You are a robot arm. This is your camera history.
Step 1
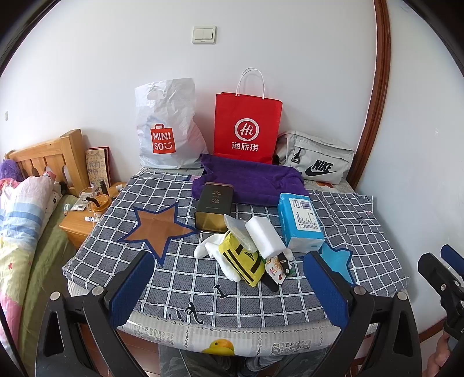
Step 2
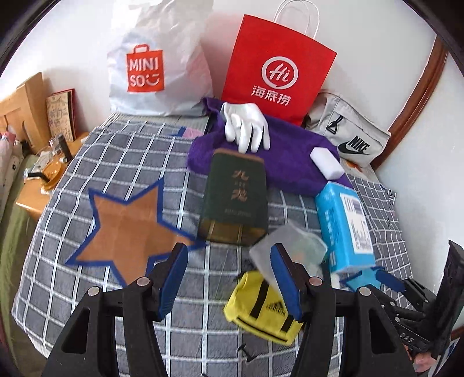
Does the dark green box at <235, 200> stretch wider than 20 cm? no
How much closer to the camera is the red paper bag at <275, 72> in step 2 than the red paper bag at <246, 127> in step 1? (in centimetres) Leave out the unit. 26.7
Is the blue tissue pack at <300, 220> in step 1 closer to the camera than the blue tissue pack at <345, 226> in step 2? no
